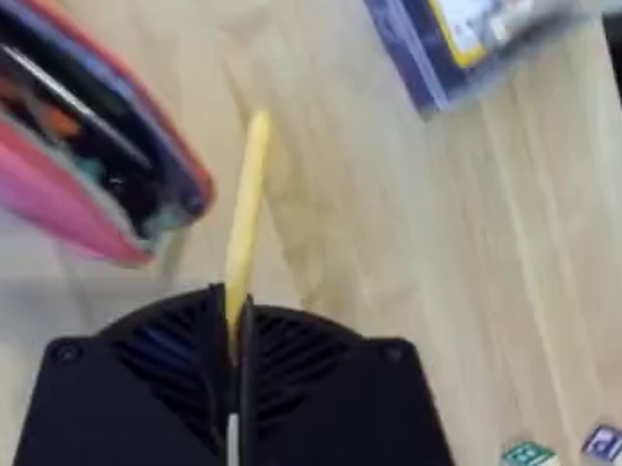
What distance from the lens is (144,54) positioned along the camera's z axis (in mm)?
390

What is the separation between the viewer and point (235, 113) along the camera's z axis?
41.8cm

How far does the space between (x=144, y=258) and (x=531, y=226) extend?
1.059 ft

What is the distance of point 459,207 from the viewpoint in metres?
0.497

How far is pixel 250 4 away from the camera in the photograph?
420 millimetres

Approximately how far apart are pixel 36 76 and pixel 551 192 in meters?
0.387

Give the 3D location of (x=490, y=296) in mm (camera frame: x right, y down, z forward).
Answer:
(132, 48, 512)

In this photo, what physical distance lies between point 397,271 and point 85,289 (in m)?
0.217

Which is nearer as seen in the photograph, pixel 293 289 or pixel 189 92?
pixel 189 92

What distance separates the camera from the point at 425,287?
1.595 ft

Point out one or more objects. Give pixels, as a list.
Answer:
- open bag (13,101)

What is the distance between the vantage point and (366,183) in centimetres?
46.2

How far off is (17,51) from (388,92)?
24.8cm

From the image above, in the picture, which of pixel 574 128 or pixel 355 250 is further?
pixel 574 128

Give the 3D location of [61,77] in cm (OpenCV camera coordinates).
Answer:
(-13.3, -8.3, 33.9)

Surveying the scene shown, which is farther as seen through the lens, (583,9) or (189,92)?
(583,9)

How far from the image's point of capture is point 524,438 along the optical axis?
20.98 inches

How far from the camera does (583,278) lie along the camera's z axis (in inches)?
21.71
